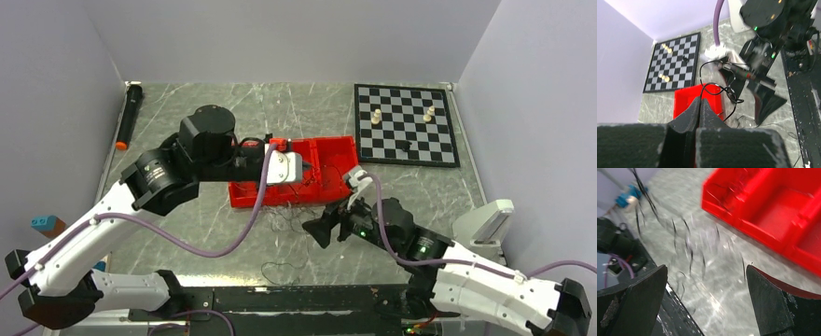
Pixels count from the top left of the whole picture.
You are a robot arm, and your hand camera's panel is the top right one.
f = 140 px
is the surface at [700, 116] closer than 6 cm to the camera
No
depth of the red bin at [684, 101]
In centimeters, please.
60.7 cm
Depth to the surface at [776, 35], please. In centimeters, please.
23.1 cm
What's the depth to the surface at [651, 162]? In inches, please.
1.2 in
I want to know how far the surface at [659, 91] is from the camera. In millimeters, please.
698 mm
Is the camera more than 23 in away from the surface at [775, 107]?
No
